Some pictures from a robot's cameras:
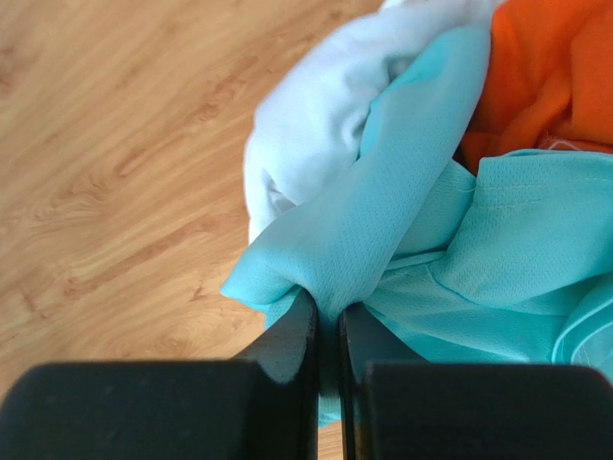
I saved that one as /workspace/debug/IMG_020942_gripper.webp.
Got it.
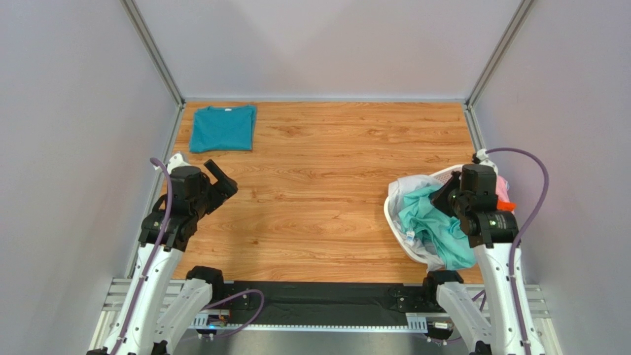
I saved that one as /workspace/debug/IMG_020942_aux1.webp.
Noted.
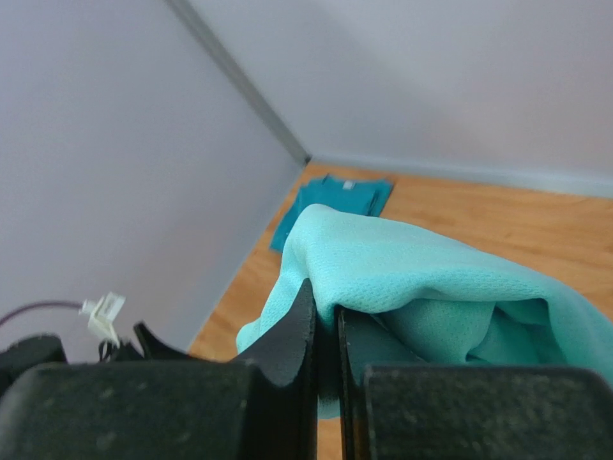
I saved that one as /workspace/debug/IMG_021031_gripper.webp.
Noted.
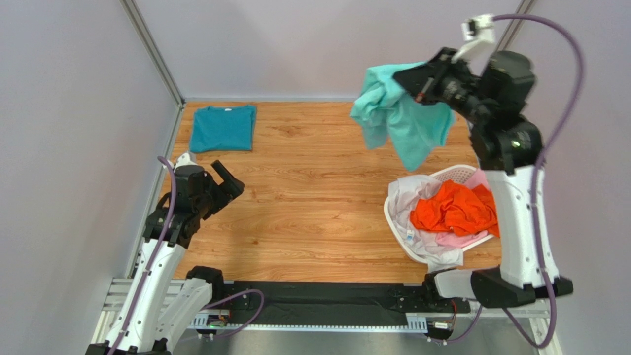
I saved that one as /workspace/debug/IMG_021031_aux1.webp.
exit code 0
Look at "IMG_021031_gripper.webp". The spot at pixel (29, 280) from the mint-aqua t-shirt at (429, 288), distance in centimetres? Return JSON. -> {"result_cm": 78}
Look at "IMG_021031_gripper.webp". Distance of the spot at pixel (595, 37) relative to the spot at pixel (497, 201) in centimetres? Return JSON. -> {"result_cm": 31}
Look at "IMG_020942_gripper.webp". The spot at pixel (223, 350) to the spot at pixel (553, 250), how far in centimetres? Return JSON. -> {"result_cm": 33}
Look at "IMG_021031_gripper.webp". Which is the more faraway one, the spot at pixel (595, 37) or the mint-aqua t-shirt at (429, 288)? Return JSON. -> {"result": "spot at pixel (595, 37)"}
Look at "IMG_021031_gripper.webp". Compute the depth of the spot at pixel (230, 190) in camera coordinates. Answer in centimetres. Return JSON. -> {"result_cm": 94}
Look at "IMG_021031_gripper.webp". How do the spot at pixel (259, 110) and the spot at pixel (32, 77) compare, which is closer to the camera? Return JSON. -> {"result": "spot at pixel (32, 77)"}
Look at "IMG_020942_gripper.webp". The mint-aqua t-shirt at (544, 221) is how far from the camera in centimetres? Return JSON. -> {"result_cm": 17}
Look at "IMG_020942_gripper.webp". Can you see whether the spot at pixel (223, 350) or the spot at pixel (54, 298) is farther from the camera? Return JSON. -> {"result": "spot at pixel (54, 298)"}
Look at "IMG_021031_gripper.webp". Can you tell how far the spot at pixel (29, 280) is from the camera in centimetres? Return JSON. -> {"result_cm": 71}
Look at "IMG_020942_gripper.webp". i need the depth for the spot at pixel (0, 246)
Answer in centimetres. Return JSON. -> {"result_cm": 57}
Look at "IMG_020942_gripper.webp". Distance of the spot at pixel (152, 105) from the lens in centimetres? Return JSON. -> {"result_cm": 42}
